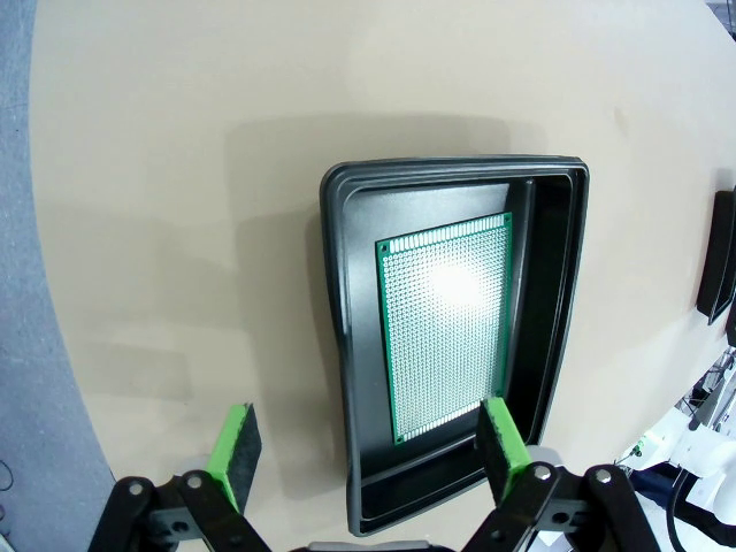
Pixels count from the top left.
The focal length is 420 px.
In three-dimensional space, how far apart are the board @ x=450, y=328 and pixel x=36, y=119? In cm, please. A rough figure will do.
Approximately 21 cm.
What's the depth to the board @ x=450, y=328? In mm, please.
Approximately 214 mm.
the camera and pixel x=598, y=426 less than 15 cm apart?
Nope.
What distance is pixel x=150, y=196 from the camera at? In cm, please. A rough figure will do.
Approximately 13 cm.
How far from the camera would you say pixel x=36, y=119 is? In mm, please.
Approximately 101 mm.
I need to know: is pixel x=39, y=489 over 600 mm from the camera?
Yep.
